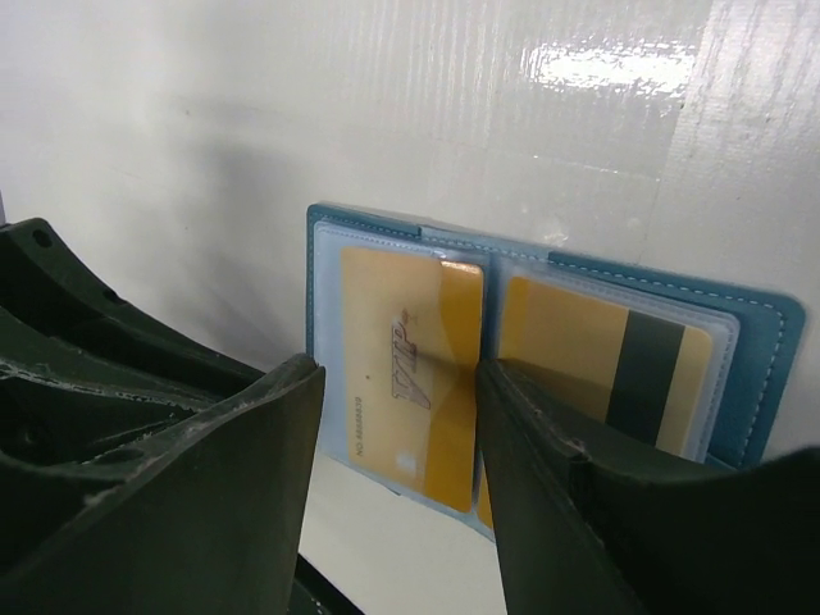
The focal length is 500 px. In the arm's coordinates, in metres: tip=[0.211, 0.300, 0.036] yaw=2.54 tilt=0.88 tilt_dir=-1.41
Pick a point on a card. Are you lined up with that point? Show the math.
Card: pixel (411, 310)
Where the gripper would land if it went straight down: (438, 348)
Offset right in the image ≈ -0.011 m
Offset up in the image ≈ 0.011 m
Image right, in the arm's axes = (cos(yaw), sin(yaw)) = (cos(2.54), sin(2.54)) = (-0.824, 0.566)
Image up, in the arm's axes = (-sin(yaw), cos(yaw)) = (-0.566, -0.824)
Move = offset right · image right + offset up · image up = -0.011 · (-0.824, 0.566) + 0.011 · (-0.566, -0.824) = (0.003, -0.015) m
New position = tip + move = (0.211, 0.300) + (0.003, -0.015) = (0.214, 0.285) m
Distance to move = √(0.003² + (-0.015)²) = 0.015 m
Lined up (within 0.02 m)? 0.015 < 0.02, so yes
